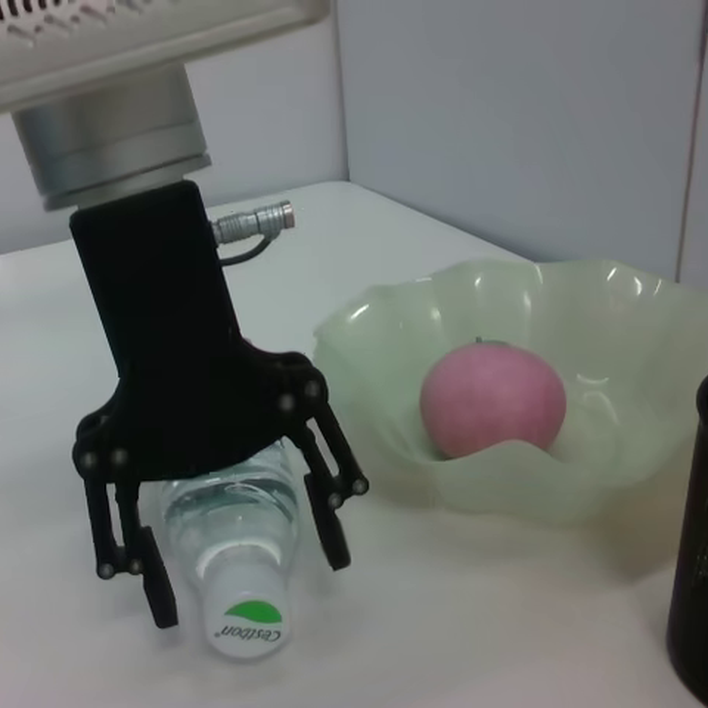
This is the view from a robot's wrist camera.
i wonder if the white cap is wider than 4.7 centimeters Nope.
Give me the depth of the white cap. 31.4 centimeters.
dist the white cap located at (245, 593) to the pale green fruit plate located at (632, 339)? 28.1 centimeters.
